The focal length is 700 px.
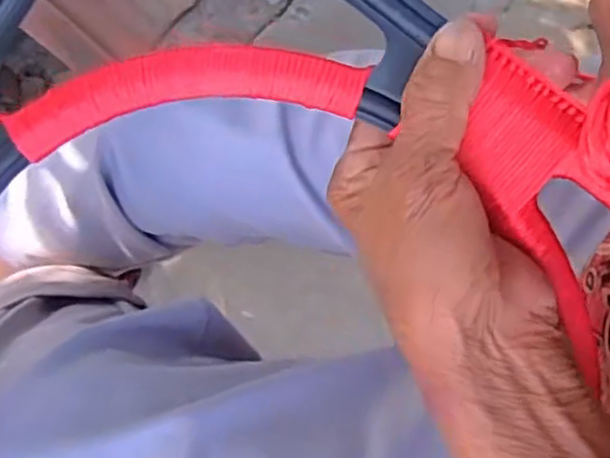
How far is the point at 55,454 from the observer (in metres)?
0.32

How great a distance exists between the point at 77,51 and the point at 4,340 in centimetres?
43.1

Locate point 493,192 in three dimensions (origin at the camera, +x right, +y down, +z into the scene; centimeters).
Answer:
(7.0, -1.3, 25.1)

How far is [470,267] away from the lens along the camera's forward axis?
0.721ft

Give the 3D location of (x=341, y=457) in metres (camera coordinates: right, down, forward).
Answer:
(0.019, 0.102, 0.333)

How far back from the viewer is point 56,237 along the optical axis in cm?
51.5

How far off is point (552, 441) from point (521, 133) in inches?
4.12

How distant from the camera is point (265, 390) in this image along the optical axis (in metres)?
0.35

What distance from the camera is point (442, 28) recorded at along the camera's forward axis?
0.780ft

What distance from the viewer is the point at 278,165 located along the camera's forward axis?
0.38 meters

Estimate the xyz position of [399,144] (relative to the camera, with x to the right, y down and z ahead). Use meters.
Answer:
(0.032, -0.028, 0.227)

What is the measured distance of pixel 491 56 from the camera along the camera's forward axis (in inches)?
9.29

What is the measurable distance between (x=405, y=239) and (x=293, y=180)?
6.69 inches

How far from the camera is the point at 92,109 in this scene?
0.884ft

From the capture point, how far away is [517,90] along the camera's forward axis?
24.0 cm
